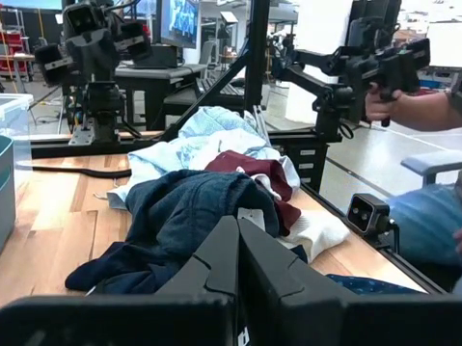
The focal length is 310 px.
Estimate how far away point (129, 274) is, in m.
0.319
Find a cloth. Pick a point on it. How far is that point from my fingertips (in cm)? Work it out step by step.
Where the fingertips would meet: pixel (236, 231), depth: about 11.0 cm
Cloth: pixel (177, 203), depth: about 35.9 cm
Ahead = object depth - fingertip depth = 35.9 - 11.0 = 24.9 cm
Right of the fingertips: about -4.3 cm
Down from the fingertips: about 1.2 cm
Straight-line distance = sqrt(ahead^2 + right^2 + down^2) = sqrt(24.9^2 + (-4.3)^2 + 1.2^2) = 25.3 cm
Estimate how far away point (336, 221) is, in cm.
47.2
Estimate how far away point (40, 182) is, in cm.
64.4
